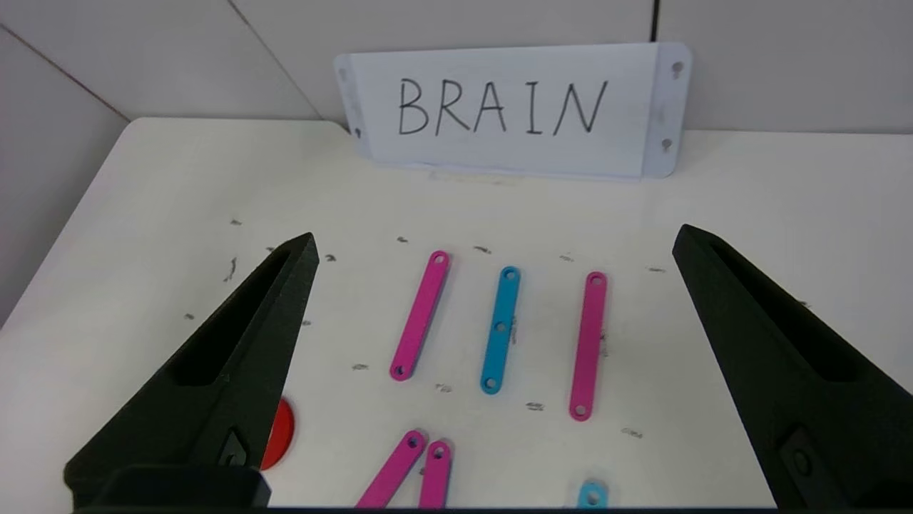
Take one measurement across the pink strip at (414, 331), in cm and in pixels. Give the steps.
Actual span ≈ 13.1 cm
Endpoints: (397, 380), (444, 252)
Apparent span = √((444 − 397)² + (380 − 252)²) = 136 px
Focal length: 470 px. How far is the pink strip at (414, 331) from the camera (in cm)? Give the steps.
Distance from the camera = focal length × actual span / apparent span = 470 × 13.1 / 136 = 45.3 cm
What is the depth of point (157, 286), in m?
0.57
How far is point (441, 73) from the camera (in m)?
0.45
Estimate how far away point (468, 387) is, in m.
0.41
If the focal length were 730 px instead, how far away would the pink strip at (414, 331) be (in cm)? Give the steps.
Distance from the camera = focal length × actual span / apparent span = 730 × 13.1 / 136 = 70.3 cm
